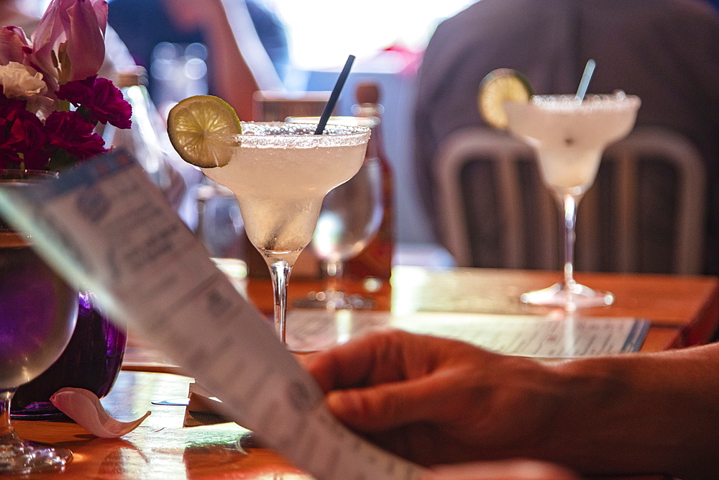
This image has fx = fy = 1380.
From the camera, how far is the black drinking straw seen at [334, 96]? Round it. 93 cm
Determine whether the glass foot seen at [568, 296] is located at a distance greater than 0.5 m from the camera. Yes
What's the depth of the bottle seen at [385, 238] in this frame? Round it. 128 cm
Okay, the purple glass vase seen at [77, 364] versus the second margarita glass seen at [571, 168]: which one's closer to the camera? The purple glass vase
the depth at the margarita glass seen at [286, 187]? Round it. 90 cm
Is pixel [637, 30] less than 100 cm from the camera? No
